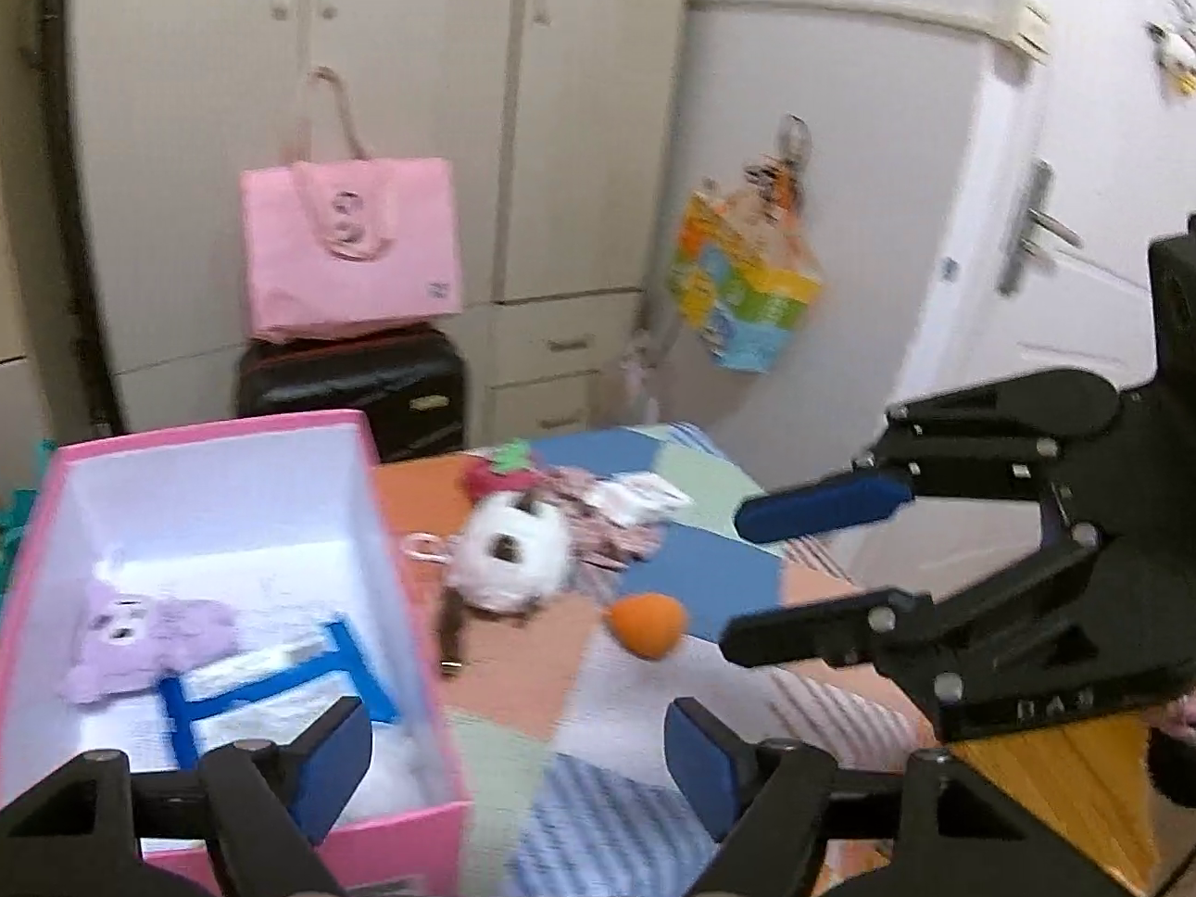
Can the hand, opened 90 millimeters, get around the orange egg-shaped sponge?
Yes
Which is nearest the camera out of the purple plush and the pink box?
purple plush
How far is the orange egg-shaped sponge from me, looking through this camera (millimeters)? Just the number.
424
